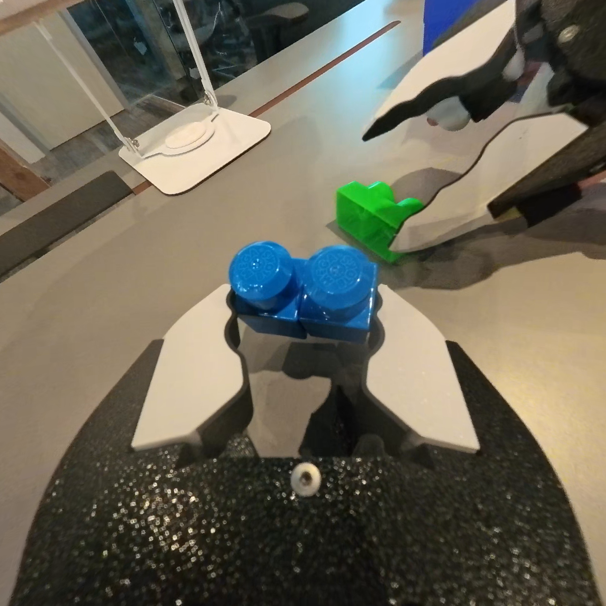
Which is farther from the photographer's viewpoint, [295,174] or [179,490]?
[295,174]

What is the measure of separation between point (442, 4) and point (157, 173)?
0.368 meters

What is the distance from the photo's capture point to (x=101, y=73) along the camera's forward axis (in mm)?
2551

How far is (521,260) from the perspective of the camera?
0.555ft

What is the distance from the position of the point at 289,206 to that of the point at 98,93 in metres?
3.805

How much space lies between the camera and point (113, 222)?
0.985 ft

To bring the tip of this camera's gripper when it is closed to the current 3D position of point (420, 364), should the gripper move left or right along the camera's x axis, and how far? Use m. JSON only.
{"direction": "right", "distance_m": 0.036}

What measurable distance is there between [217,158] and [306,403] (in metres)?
0.316

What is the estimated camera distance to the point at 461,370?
7.8 cm

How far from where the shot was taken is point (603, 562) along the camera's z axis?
0.097 m

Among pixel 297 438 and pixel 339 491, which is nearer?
pixel 339 491

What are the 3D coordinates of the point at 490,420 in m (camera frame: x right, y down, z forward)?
(0.048, 0.030, 0.064)

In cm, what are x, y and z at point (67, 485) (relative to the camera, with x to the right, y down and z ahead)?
(-4.8, 3.7, 5.2)

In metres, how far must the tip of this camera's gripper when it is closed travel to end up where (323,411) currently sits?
0.073

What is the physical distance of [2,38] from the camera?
2.111 metres

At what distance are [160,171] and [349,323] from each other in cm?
35.9

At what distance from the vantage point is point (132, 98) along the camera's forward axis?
2.895 metres

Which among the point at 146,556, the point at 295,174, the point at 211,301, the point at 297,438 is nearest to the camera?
the point at 146,556

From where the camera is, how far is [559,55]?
11.2 cm

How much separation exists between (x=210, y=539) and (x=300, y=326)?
0.265ft

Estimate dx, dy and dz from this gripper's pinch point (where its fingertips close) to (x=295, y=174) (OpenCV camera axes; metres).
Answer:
(-0.009, -0.131, 0.132)

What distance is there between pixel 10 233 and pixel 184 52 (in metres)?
2.840

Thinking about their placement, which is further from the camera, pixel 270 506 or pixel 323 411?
pixel 323 411

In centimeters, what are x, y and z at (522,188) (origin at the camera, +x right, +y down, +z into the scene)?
(9.9, -5.1, 11.5)

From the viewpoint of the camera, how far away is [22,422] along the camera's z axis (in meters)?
0.185

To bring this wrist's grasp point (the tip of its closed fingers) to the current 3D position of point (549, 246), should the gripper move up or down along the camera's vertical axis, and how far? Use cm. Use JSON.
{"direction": "up", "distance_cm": 2.9}

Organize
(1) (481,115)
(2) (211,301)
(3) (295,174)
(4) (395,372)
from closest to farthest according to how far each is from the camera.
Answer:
(4) (395,372)
(2) (211,301)
(1) (481,115)
(3) (295,174)
